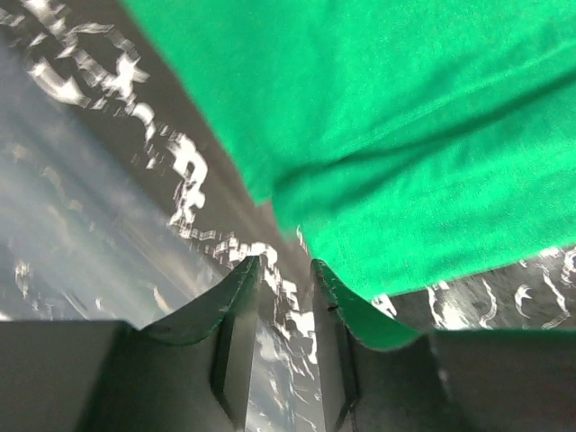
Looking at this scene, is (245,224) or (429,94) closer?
(429,94)

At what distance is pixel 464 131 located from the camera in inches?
6.27

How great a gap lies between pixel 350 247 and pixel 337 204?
0.033 metres

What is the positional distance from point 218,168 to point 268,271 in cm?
7.7

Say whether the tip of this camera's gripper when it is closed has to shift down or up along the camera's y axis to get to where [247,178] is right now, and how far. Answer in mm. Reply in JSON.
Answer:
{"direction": "up", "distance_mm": 41}

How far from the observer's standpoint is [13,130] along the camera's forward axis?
0.195 m

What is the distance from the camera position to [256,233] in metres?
0.214

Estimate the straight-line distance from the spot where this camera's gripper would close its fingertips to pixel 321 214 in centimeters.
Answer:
5.2

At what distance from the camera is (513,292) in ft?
0.705

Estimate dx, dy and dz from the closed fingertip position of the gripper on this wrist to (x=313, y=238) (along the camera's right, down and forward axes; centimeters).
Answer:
(1.6, -0.8, 5.8)

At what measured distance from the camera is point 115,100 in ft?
0.580

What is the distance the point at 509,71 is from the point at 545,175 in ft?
0.186

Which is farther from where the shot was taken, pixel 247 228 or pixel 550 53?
pixel 247 228

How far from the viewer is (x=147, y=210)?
8.44 inches

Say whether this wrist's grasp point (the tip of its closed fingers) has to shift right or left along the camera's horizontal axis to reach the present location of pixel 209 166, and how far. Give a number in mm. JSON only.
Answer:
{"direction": "left", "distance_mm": 42}

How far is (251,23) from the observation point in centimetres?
14.7

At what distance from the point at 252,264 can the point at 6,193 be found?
19.4 centimetres

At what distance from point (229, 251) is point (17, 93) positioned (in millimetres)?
142

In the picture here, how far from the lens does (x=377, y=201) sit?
0.185 meters

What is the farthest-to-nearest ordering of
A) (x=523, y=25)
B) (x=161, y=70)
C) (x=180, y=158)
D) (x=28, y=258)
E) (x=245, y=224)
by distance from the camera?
(x=28, y=258), (x=245, y=224), (x=180, y=158), (x=161, y=70), (x=523, y=25)

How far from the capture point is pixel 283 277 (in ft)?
0.763

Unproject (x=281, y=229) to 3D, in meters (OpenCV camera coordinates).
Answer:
(-0.005, 0.006, 0.210)

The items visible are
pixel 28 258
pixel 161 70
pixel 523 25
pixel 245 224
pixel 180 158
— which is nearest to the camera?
pixel 523 25

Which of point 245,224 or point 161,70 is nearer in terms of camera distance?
point 161,70

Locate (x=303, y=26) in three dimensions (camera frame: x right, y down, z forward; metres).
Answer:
(0.006, -0.080, 0.145)

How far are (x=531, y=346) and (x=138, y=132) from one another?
0.634 feet

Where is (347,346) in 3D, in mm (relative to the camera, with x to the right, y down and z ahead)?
(10, 22, 61)
